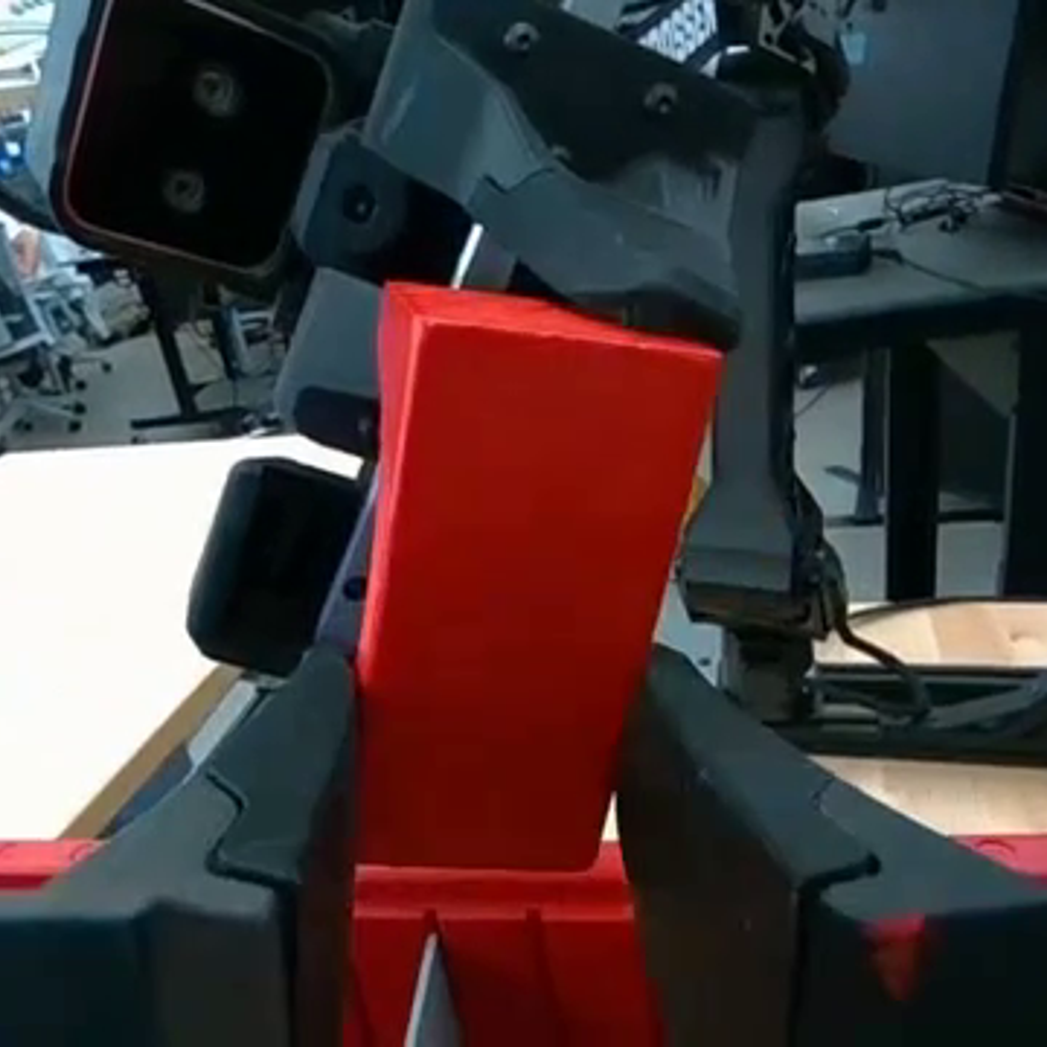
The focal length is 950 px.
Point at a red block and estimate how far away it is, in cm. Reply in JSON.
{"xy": [548, 408], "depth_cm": 8.9}
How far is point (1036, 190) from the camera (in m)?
1.050
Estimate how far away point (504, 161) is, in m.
0.128
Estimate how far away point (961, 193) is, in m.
1.198
